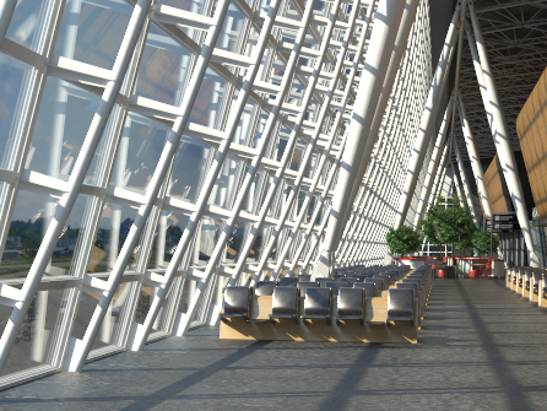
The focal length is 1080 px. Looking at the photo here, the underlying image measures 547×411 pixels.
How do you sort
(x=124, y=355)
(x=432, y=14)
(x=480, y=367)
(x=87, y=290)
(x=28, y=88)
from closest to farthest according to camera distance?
(x=28, y=88), (x=87, y=290), (x=480, y=367), (x=124, y=355), (x=432, y=14)

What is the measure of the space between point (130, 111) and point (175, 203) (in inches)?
113

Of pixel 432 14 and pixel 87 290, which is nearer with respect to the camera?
pixel 87 290

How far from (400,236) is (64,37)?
45823mm

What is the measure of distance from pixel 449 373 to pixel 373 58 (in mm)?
12470

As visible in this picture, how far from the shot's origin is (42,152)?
10.9 meters

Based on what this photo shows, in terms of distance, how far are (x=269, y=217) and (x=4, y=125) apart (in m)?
14.0

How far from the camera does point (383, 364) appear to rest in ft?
46.2

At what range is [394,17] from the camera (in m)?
24.2

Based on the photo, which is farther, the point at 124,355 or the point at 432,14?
the point at 432,14

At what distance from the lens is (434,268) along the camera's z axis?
2303 inches

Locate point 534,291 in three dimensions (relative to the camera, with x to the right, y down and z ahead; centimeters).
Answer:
(764, 253, 3181)

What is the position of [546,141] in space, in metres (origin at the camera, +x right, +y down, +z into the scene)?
(10.60, -2.46, 42.44)

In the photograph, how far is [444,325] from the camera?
70.5ft

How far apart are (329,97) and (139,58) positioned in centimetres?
1089

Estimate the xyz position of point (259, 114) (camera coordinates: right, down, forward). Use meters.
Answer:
(-0.28, -1.74, 20.93)

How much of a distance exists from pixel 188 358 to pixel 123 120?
3.54 meters

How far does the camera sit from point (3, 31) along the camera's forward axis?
7487 millimetres

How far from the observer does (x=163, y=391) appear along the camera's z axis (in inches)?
440

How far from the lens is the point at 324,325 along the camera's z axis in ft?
58.1

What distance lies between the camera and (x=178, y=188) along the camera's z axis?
54.5 ft

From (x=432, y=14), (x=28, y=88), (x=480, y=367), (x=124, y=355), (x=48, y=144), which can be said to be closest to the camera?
(x=28, y=88)
